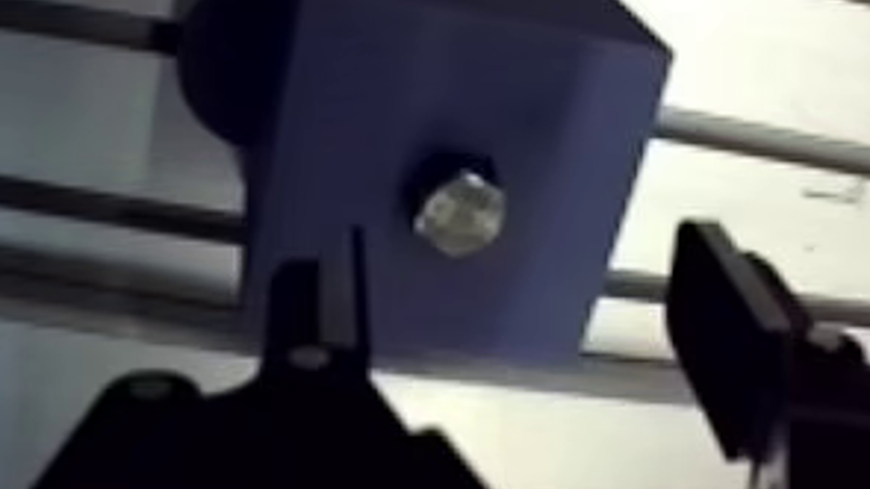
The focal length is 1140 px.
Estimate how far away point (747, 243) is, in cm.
31.0
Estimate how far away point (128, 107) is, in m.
0.285
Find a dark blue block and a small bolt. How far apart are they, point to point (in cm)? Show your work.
Dark blue block: at (402, 57), depth ≈ 21.1 cm
Small bolt: at (458, 219), depth ≈ 21.5 cm
Gap in the image plane ≈ 3.2 cm
Depth gap = 21.5 - 21.1 = 0.4 cm
Total distance = √(gap in the image plane² + depth gap²) = √(3.2² + 0.4²) = 3.2 cm
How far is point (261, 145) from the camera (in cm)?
23.0
